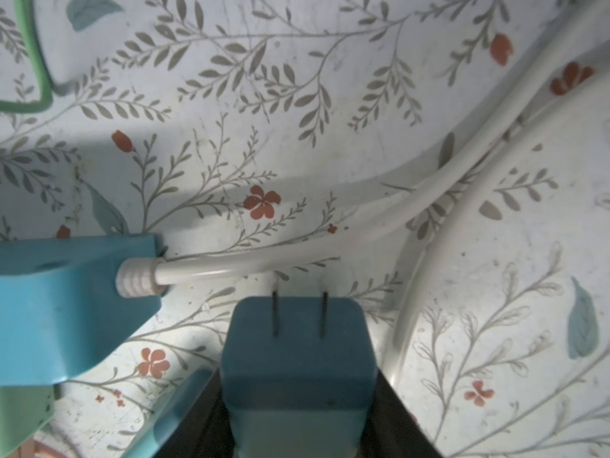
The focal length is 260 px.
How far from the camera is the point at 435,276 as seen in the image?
113 millimetres

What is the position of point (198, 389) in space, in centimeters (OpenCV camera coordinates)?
(-4.7, 6.6, 11.3)

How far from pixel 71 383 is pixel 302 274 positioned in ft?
0.416

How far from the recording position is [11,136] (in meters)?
0.109

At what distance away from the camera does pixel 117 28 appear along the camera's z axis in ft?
0.332

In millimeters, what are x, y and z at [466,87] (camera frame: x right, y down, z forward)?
(64, -52, 101)

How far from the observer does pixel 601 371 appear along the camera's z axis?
4.64 inches

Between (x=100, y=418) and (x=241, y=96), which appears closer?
(x=241, y=96)

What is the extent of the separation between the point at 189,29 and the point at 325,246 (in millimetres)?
98

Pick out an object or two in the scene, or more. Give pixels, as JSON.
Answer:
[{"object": "blue plug adapter", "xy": [294, 357]}]

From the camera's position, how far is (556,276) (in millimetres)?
112

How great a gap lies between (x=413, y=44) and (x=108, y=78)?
0.410 feet

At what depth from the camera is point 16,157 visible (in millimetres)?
110

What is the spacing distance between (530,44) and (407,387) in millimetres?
142

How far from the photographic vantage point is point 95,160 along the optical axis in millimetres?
110

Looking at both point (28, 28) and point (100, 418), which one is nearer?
point (28, 28)

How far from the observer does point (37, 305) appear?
66 millimetres
